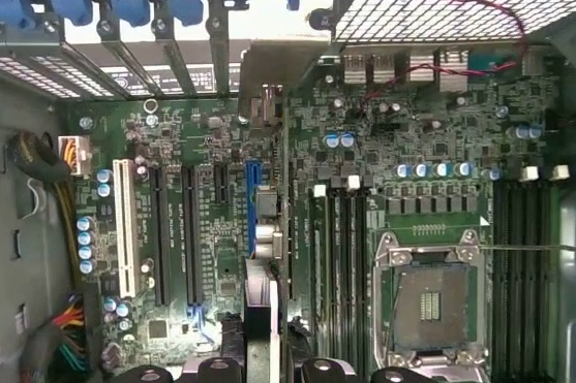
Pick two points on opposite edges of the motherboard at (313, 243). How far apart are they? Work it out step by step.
Physical size ≈ 31.4 cm
Opposite edges: (80, 243), (555, 243)
Apparent size = 555 - 80 = 475 px
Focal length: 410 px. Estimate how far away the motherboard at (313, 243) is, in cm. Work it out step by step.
Distance = focal length · physical size / apparent size = 410 · 31.4 / 475 = 27.1 cm
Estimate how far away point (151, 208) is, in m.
0.260
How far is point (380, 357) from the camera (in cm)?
27.2
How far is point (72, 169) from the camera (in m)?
0.236
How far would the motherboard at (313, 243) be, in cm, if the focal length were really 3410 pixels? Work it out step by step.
Distance = focal length · physical size / apparent size = 3410 · 31.4 / 475 = 225.4 cm
